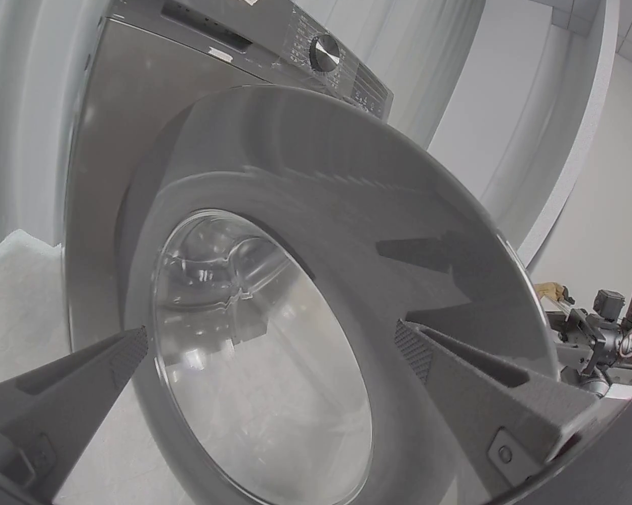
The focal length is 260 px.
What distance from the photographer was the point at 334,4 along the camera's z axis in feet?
2.55

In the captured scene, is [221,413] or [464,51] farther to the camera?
[464,51]

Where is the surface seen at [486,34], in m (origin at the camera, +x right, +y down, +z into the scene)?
(1.795, -1.966, 1.803)

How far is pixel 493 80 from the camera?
1955mm

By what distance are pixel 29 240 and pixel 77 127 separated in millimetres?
776

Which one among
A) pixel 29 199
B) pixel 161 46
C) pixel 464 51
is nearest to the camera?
pixel 161 46

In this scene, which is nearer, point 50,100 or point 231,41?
point 231,41

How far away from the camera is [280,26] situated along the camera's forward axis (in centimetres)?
26.0

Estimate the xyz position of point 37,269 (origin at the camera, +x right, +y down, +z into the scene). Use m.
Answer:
(-0.834, 0.102, 0.537)

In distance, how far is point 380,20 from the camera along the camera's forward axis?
101.3cm

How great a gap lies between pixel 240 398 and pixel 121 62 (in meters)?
0.77

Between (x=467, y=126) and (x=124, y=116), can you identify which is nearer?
(x=124, y=116)

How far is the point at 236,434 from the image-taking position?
58.1 centimetres

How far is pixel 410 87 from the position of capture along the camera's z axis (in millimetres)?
1582

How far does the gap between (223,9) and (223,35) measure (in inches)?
1.25

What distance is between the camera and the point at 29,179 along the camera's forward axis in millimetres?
458

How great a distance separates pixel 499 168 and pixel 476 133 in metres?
0.39

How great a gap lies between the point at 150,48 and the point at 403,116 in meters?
1.92

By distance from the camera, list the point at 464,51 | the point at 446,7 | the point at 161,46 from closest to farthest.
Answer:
the point at 161,46 < the point at 446,7 < the point at 464,51

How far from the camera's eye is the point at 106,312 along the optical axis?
363mm

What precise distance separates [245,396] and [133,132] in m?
0.70

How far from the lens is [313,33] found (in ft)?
1.00

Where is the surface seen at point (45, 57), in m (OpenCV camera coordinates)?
(-0.651, -0.452, 0.305)
